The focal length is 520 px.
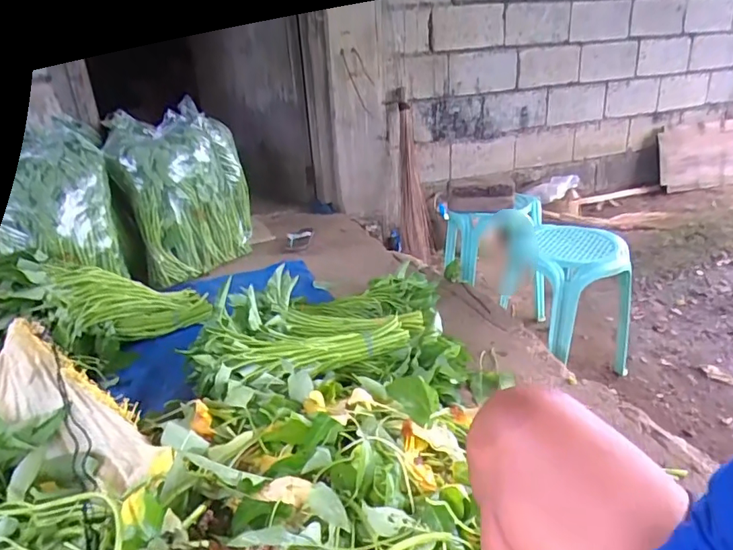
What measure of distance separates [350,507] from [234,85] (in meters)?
1.912

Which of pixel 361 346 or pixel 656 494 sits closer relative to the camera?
pixel 656 494

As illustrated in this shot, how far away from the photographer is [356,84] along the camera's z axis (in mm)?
1957

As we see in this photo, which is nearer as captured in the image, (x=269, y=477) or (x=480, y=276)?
(x=269, y=477)

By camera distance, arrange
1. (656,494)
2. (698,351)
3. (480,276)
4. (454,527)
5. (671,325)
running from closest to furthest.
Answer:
(656,494) < (454,527) < (698,351) < (671,325) < (480,276)

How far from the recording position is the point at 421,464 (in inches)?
32.72

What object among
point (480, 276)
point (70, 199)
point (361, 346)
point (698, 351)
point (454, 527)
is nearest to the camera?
point (454, 527)

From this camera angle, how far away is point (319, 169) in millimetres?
2273

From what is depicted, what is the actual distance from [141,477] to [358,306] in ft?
2.532

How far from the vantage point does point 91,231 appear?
156.6cm

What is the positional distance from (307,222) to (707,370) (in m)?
1.668

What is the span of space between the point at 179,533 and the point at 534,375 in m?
0.945

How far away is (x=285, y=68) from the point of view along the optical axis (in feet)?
6.364

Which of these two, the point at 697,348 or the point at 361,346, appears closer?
the point at 361,346

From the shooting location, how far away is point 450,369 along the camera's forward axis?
1.225m

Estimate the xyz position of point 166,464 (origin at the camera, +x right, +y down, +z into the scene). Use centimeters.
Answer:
(-31.8, 30.2, 83.0)

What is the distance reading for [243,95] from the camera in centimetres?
216.0

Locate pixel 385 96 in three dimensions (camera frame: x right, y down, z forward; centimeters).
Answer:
(7.7, -71.4, 209.6)

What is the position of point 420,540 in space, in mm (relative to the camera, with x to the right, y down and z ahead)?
(74, 361, 708)

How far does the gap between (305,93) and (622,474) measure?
5.858 ft

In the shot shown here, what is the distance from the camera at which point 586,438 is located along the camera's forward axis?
18.65 inches

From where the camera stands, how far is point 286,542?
684 millimetres

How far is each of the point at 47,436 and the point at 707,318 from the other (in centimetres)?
240.2
